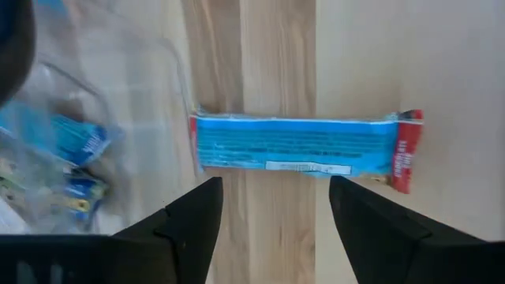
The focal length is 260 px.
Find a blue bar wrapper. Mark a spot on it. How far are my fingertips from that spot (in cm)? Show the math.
Where the fingertips would meet: pixel (278, 189), depth ≈ 11.0 cm
Blue bar wrapper: pixel (65, 138), depth ≈ 17.8 cm
Ahead = object depth - fingertip depth = 17.8 - 11.0 = 6.8 cm
Right of the fingertips ≈ -14.2 cm
Down from the fingertips ≈ -2.4 cm
Total distance = sqrt(ahead^2 + right^2 + down^2) = sqrt(6.8^2 + (-14.2)^2 + (-2.4)^2) = 15.9 cm
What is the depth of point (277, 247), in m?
0.17
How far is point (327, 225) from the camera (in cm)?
15.5
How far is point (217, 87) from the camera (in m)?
0.16
